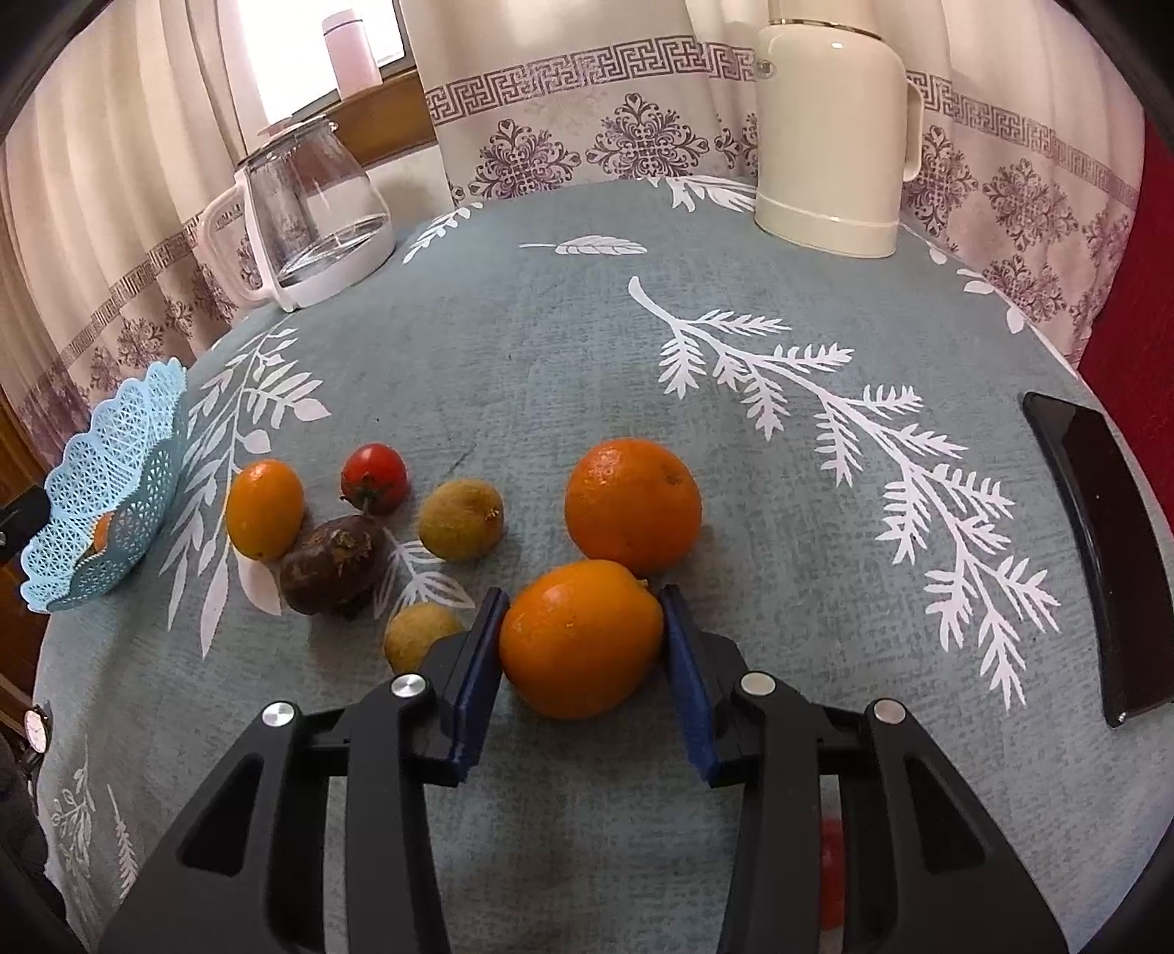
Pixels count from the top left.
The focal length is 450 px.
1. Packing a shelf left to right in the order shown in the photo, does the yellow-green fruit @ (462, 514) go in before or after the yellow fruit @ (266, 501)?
after
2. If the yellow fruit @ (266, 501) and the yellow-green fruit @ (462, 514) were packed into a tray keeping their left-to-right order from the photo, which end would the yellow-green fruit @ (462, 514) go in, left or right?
right
